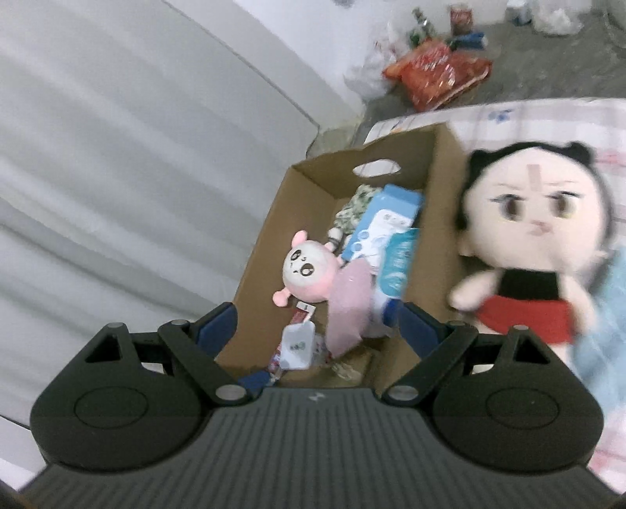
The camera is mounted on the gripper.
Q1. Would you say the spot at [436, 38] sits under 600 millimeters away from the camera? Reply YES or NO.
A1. NO

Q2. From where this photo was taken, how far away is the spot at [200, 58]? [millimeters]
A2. about 1072 millimeters

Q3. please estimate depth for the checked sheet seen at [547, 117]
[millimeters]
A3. about 297 millimeters

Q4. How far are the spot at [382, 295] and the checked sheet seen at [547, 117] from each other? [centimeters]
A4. about 35.2 centimeters

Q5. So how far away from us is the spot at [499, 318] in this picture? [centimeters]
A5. about 21.7 centimeters

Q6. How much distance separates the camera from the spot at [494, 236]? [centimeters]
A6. about 22.4 centimeters

